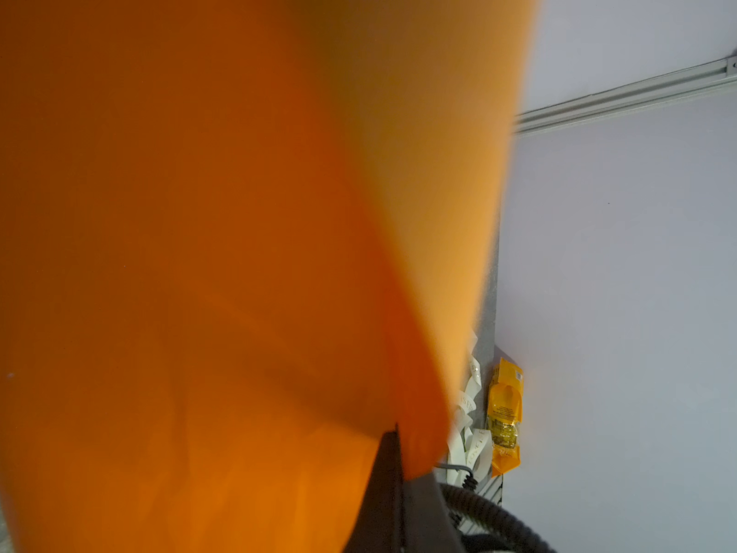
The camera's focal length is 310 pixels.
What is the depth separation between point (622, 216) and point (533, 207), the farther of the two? 10.1 cm
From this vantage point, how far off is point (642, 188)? 53.8 cm
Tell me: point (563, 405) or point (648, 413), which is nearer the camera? point (648, 413)
